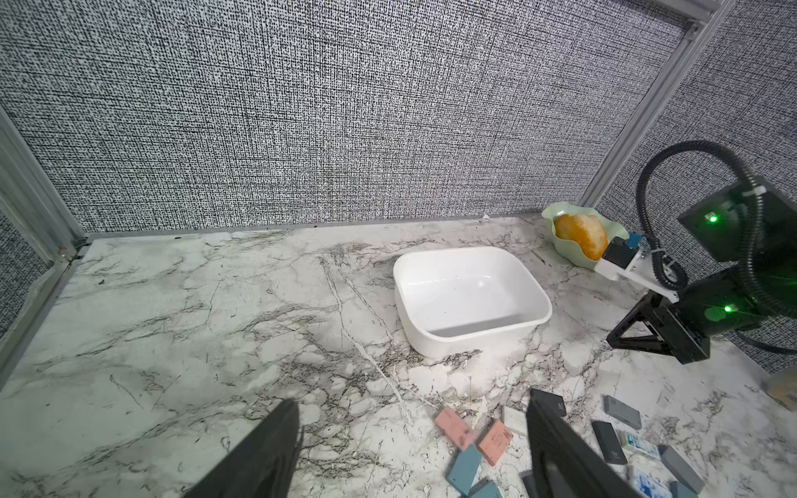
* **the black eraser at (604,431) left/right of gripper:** Right
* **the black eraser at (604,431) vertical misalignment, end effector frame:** Down 27.4 cm
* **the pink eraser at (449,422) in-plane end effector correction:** Right 5.1 cm; down 23.9 cm
